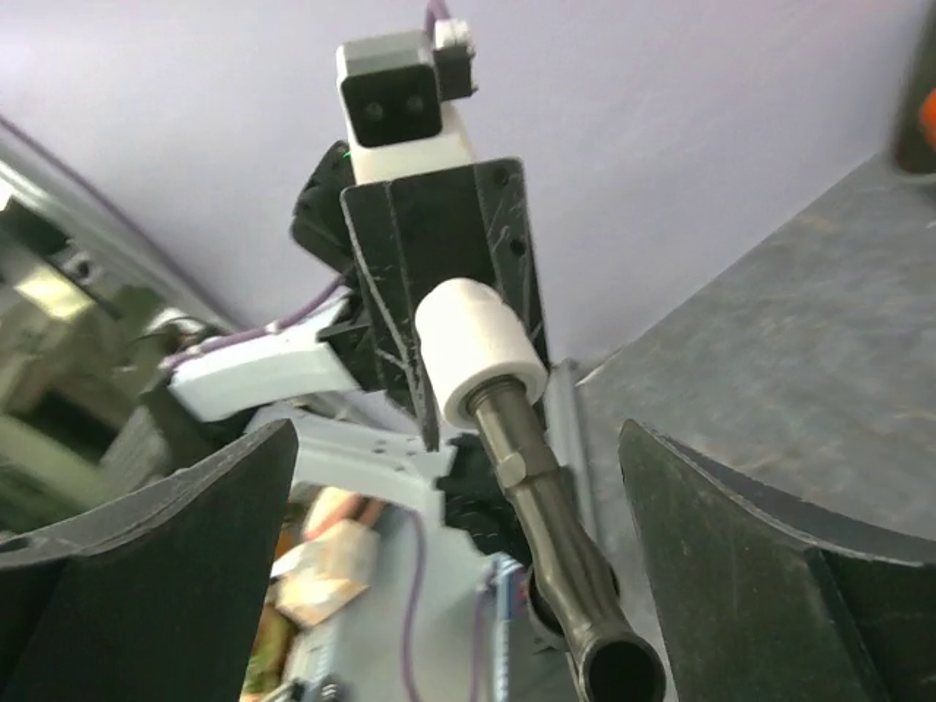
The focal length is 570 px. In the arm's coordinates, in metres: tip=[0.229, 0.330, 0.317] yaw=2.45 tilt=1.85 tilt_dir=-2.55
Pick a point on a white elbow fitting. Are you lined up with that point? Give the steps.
White elbow fitting: at (473, 337)
Spot straight below the gripper: (553, 510)
Gap right in the picture ~ 0.007 m (measured parallel to the ground, though from here the point appears left of the landing spot)
Gap up in the picture ~ 0.048 m
Picture right, in the arm's axes = (cos(yaw), sin(yaw)) = (cos(2.45), sin(2.45)) = (-0.770, 0.638)
Picture up, in the arm's axes = (-sin(yaw), cos(yaw)) = (-0.638, -0.770)
Move = gap right * picture right + gap up * picture up = 0.007 * (-0.770, 0.638) + 0.048 * (-0.638, -0.770) = (-0.036, -0.032) m
New position = tip + move = (0.229, 0.330) + (-0.036, -0.032) = (0.193, 0.298) m
Length of the move = sqrt((-0.036)**2 + (-0.032)**2) = 0.048 m
Lined up (within 0.02 m)? 0.048 >= 0.02, so no
